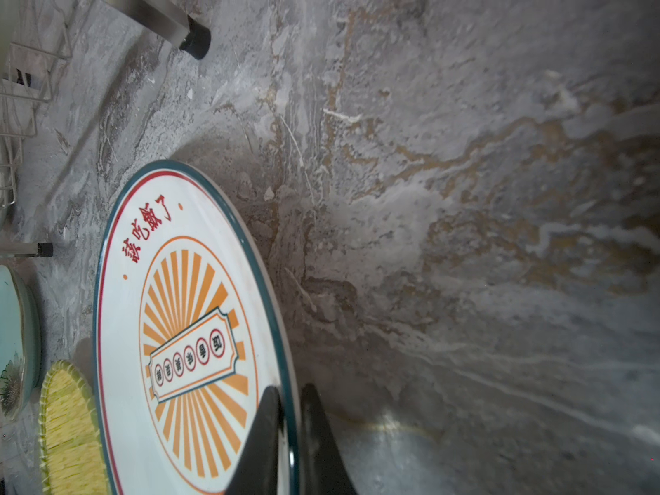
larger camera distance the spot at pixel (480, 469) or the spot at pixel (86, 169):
The spot at pixel (86, 169).
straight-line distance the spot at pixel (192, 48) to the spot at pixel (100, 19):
16.0 cm.
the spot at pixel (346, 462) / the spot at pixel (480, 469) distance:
4.7 cm.
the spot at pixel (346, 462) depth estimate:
11.3 cm.
